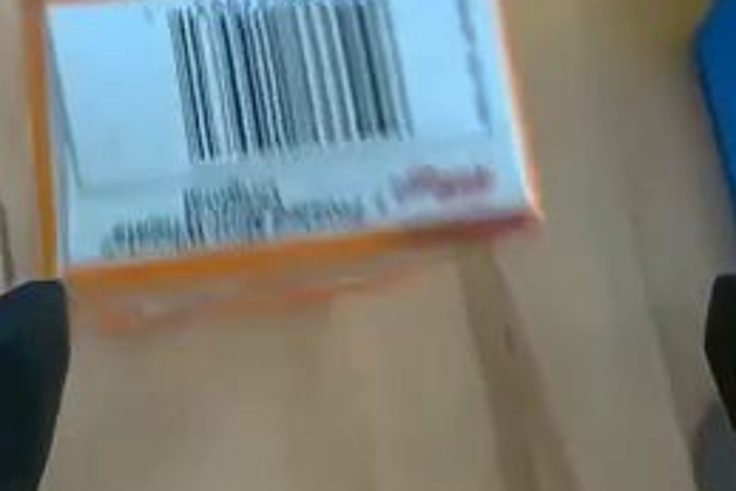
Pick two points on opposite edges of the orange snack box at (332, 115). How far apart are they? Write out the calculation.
Actual size ~ 6.8 cm
Edge pixels: (32, 141), (517, 100)
Size in pixels = sqrt((517 - 32)**2 + (141 - 100)**2) = 487 px
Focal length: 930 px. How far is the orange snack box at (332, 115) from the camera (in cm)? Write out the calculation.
Depth = focal length * actual size / size in pixels = 930 * 6.8 / 487 = 13.0 cm
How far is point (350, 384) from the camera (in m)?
0.25
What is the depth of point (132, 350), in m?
0.24
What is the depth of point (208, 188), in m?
0.12
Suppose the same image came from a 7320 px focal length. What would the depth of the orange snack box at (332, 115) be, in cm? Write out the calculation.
Depth = focal length * actual size / size in pixels = 7320 * 6.8 / 487 = 102.2 cm
